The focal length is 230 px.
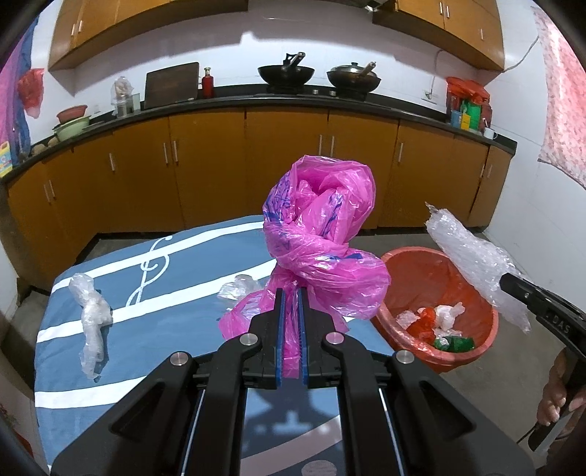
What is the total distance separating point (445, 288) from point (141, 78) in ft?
6.754

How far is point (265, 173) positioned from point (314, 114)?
1.215 feet

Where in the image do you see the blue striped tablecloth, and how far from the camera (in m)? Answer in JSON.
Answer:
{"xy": [175, 329], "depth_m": 0.263}

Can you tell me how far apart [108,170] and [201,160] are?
61.0 centimetres

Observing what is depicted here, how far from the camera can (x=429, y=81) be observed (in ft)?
4.039

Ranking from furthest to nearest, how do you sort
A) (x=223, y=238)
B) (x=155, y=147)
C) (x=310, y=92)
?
(x=310, y=92), (x=155, y=147), (x=223, y=238)

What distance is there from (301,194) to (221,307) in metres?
0.242

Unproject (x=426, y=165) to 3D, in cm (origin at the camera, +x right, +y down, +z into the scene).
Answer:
(77.2, -41.7, 109.2)

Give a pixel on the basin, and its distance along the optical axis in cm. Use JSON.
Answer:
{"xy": [417, 278], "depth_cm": 46.3}

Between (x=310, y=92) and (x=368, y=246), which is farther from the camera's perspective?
(x=368, y=246)

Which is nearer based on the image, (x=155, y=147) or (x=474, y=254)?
(x=474, y=254)

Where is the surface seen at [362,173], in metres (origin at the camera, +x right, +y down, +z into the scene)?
(0.040, -0.037, 0.122)

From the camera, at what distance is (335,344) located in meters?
0.072

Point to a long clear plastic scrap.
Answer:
(89, 315)

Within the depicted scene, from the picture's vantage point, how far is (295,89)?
1.063 m

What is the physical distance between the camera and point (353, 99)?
3.603 feet

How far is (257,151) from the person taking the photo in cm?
100.4

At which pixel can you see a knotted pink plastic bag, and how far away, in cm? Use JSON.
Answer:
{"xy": [322, 234], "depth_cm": 11.8}

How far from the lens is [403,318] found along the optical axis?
453 mm

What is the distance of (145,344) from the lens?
23.3 cm

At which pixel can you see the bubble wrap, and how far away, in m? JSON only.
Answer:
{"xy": [472, 256], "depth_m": 0.156}

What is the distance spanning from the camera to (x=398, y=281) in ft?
1.508
